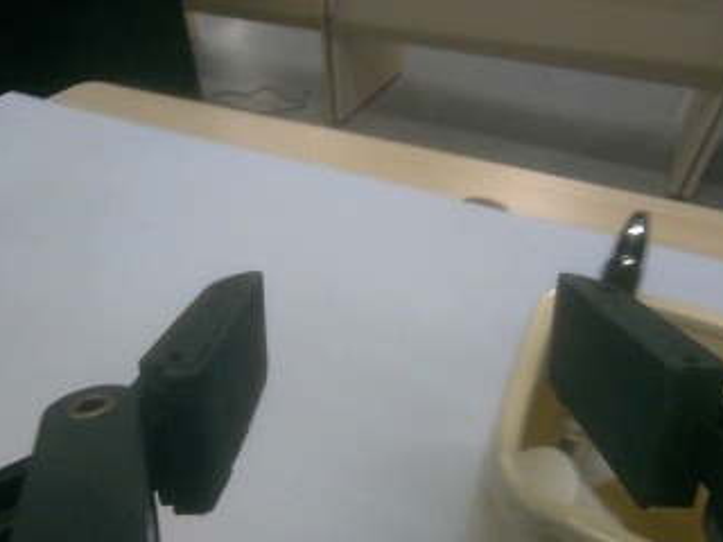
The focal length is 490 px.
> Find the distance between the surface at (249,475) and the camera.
The surface at (249,475) is at a depth of 233 mm.
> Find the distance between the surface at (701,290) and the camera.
The surface at (701,290) is at a depth of 313 mm.
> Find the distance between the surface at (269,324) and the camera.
The surface at (269,324) is at a depth of 301 mm.
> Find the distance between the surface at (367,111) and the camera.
The surface at (367,111) is at a depth of 1964 mm.
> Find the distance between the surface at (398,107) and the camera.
The surface at (398,107) is at a depth of 1992 mm.
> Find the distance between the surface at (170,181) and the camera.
The surface at (170,181) is at a depth of 414 mm.
